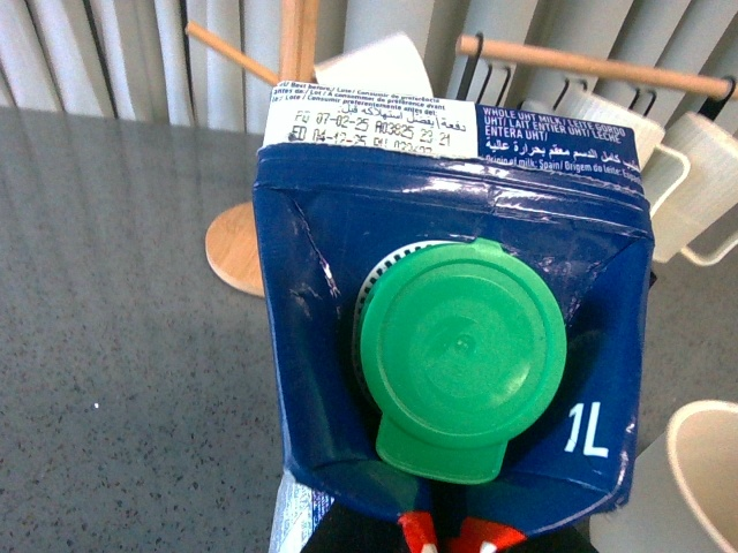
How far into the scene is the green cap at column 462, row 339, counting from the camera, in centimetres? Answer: 7.0
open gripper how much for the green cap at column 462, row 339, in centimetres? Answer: 3.1
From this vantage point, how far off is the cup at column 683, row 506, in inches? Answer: 7.1
